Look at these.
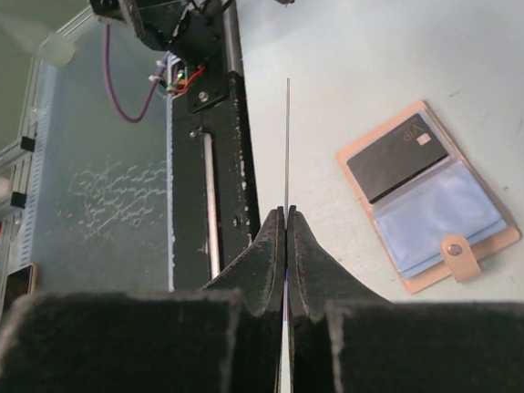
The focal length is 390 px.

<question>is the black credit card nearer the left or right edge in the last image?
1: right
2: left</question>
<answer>1</answer>
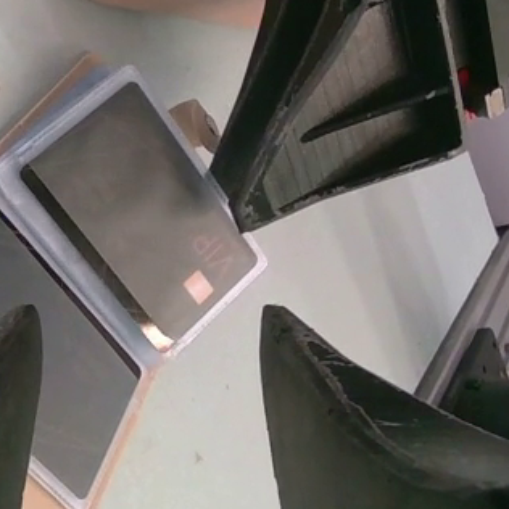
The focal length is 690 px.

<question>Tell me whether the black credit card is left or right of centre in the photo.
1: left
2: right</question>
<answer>1</answer>
